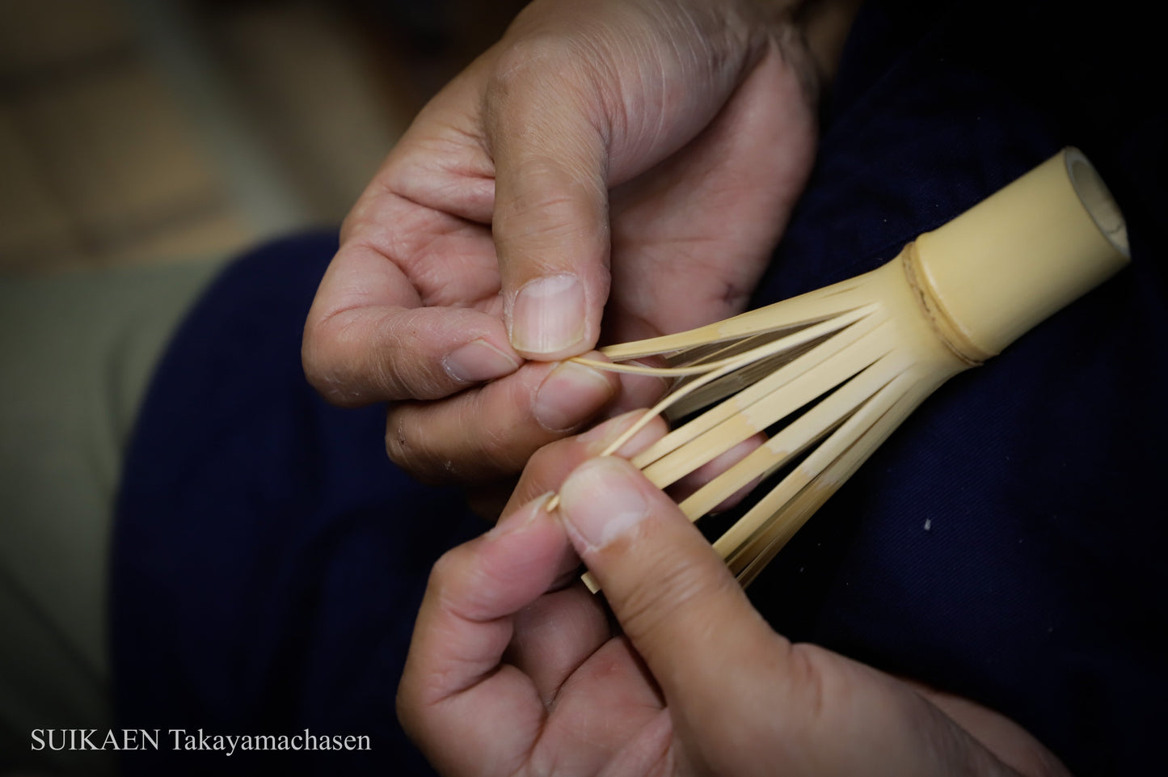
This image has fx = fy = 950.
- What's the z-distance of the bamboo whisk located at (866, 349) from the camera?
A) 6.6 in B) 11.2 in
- A
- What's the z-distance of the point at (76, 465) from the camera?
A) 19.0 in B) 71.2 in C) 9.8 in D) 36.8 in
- C
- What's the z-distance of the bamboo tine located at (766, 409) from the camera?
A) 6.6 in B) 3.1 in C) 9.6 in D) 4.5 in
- A
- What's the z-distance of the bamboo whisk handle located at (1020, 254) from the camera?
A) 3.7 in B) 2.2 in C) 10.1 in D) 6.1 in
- D
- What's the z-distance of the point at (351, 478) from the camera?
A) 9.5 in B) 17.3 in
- A
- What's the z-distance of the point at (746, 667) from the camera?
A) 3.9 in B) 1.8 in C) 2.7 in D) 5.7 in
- D
